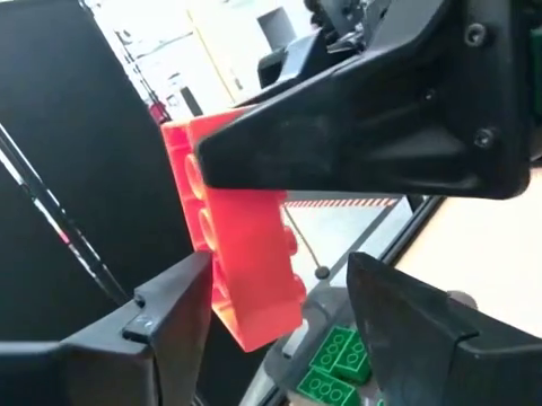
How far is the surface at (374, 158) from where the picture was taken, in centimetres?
I'd estimate 9 centimetres.
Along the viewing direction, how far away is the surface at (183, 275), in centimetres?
8 centimetres.
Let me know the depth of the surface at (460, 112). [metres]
Approximately 0.10 metres.
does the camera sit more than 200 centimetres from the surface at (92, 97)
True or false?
False.
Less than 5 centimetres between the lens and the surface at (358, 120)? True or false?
False.
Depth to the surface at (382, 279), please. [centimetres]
It's roughly 9 centimetres from the lens.
